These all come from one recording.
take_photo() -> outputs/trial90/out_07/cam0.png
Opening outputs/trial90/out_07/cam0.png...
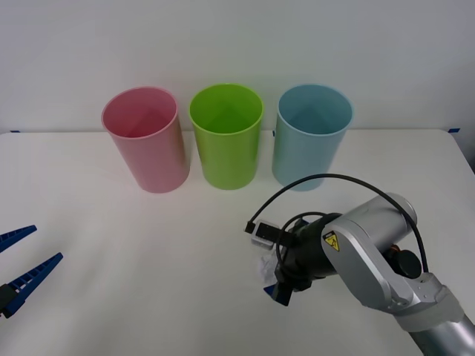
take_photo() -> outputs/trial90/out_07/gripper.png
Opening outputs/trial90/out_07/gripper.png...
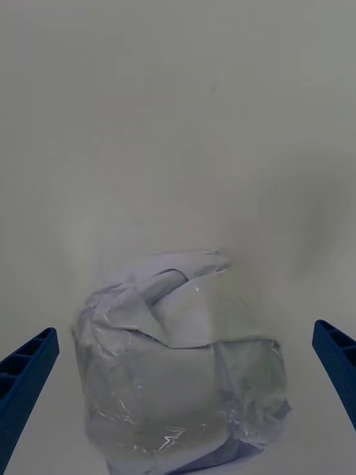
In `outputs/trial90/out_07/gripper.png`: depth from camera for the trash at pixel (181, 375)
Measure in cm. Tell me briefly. About 9.4 centimeters from the camera.
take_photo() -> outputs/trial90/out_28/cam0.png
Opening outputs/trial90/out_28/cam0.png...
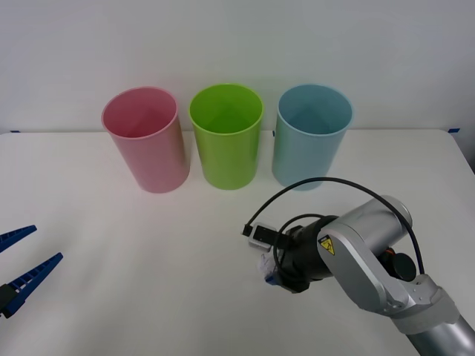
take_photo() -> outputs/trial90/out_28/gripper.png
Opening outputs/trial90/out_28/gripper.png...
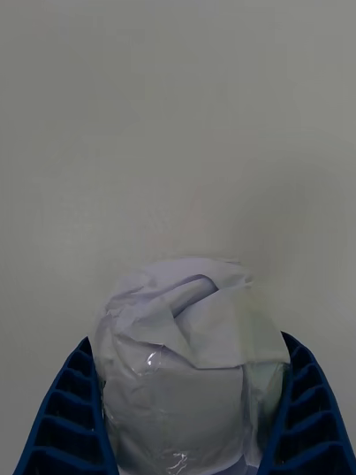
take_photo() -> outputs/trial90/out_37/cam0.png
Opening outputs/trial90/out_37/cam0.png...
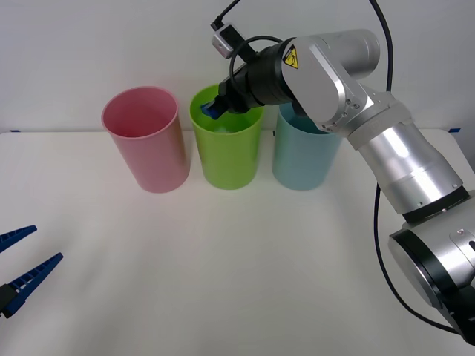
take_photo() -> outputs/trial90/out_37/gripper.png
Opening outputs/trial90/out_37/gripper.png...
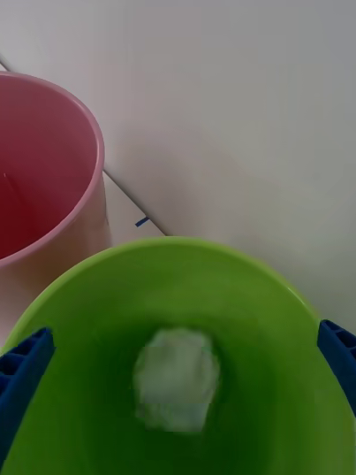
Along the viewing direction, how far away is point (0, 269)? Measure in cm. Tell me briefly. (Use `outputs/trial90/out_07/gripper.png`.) Close to 16.2 centimeters.
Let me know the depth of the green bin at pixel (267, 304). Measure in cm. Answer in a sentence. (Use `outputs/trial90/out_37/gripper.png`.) The green bin at pixel (267, 304) sits about 20.3 centimeters away.
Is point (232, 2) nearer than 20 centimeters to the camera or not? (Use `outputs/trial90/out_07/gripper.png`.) Yes.
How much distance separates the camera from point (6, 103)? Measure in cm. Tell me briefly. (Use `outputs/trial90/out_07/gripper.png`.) Around 16.2 centimeters.
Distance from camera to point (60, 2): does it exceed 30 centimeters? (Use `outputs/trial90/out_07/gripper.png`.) No.
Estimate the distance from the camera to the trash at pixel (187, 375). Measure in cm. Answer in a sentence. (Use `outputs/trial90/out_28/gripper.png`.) I'd estimate 9.2 centimeters.
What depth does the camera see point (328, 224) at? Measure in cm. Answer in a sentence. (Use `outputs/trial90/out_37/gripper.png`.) I'd estimate 23.8 centimeters.
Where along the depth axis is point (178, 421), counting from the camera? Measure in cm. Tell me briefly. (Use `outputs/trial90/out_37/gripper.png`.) About 27.9 centimeters from the camera.
